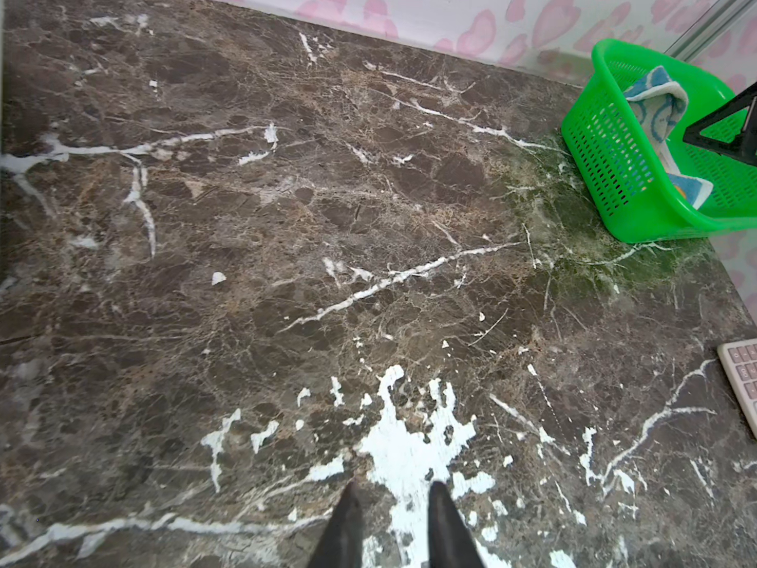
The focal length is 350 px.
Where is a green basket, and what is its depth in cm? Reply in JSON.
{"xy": [753, 200], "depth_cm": 54.8}
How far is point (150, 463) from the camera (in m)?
0.20
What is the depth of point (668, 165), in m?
0.46
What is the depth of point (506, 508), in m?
0.28
